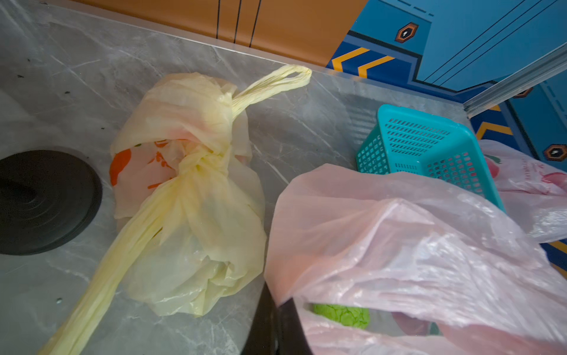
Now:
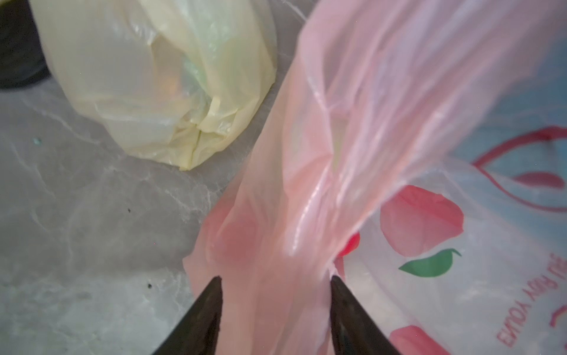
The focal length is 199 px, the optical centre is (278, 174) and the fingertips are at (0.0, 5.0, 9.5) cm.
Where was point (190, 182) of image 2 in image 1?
[197, 319]
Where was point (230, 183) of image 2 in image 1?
[229, 313]
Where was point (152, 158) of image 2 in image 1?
[174, 312]
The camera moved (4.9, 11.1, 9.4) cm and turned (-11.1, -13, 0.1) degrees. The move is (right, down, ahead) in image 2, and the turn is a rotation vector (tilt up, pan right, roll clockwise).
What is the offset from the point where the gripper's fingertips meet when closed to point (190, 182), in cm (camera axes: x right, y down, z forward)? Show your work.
Same point in image 1: (197, 319)
Lens distortion: small, but non-square pixels can throw off triangulation
Depth ≈ 20.1 cm
Right of the camera = (x - centre x) * depth / focal length = (190 - 278) * 20.1 / 199 = -8.9 cm
Down from the camera = (y - centre y) * depth / focal length = (182 - 174) * 20.1 / 199 = 0.8 cm
Offset = (right, down, depth) - fingertips = (-8.9, 0.8, 20.1) - (0.0, 5.0, 9.5) = (-8.9, -4.2, 10.6) cm
Between the fingers? no
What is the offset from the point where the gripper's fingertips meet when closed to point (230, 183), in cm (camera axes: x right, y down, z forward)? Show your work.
Same point in image 1: (229, 313)
Lens distortion: small, but non-square pixels can throw off triangulation
Depth ≈ 20.3 cm
Right of the camera = (x - centre x) * depth / focal length = (230 - 278) * 20.3 / 199 = -4.9 cm
Down from the camera = (y - centre y) * depth / focal length = (183 - 174) * 20.3 / 199 = 0.9 cm
Offset = (right, down, depth) - fingertips = (-4.9, 0.9, 20.3) - (0.0, 5.0, 9.5) = (-4.9, -4.1, 10.8) cm
Between the fingers? no
